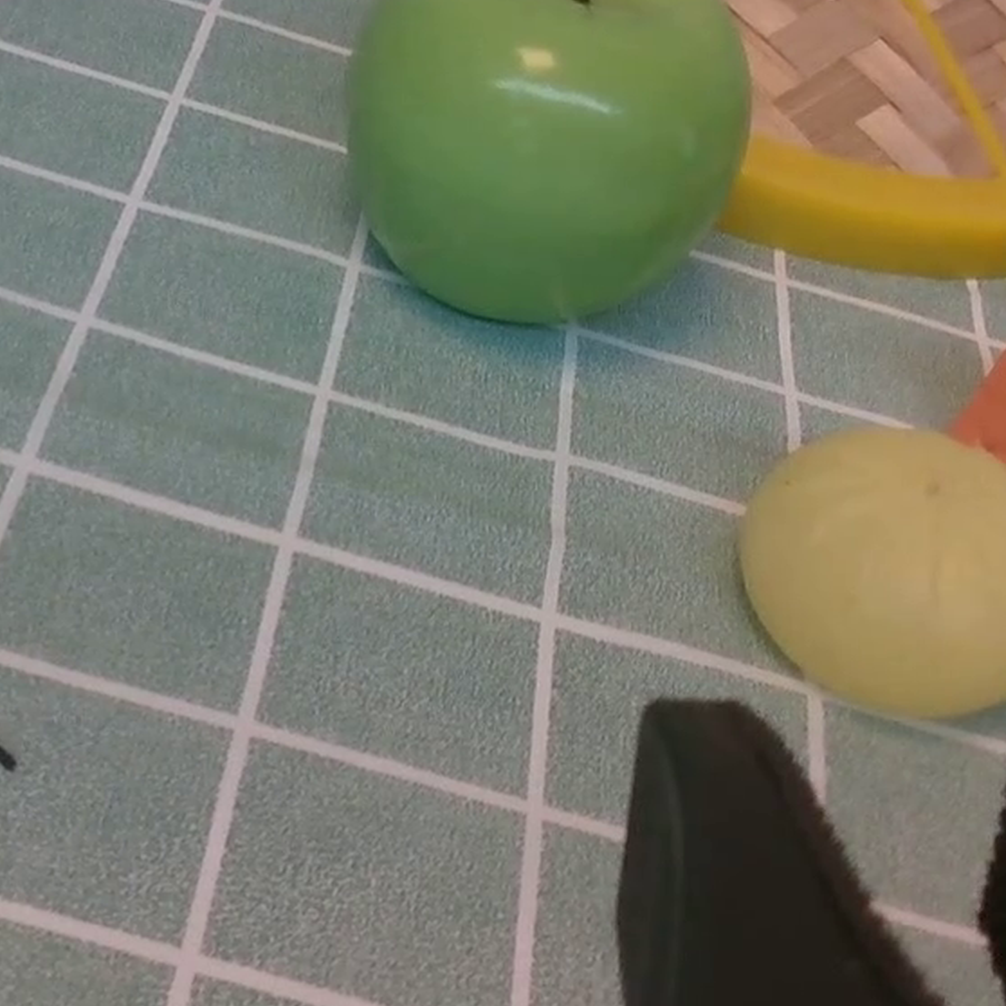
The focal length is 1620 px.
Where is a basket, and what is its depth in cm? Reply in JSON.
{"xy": [969, 105], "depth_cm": 39.1}
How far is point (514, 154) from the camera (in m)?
0.293
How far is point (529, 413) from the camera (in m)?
0.320
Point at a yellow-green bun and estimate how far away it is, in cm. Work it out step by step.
Pixel: (905, 550)
Edges: (899, 715), (914, 429)
Apparent size = √((914 - 899)² + (715 - 429)²) = 286 px
Actual size ≈ 5.0 cm
Distance from the camera = focal length · actual size / apparent size = 1620 · 5.0 / 286 = 28.3 cm
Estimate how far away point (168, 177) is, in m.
0.346
